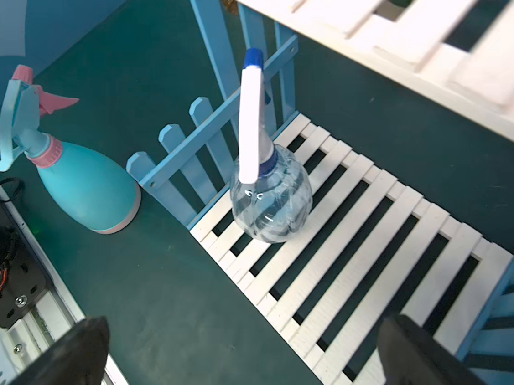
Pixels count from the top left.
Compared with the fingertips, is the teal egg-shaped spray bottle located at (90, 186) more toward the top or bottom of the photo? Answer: top
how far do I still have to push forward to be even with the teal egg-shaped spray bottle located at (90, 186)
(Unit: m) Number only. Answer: 0.247
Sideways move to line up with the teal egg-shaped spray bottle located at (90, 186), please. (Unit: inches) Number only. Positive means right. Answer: -6.7
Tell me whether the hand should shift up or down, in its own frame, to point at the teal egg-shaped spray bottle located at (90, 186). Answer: down
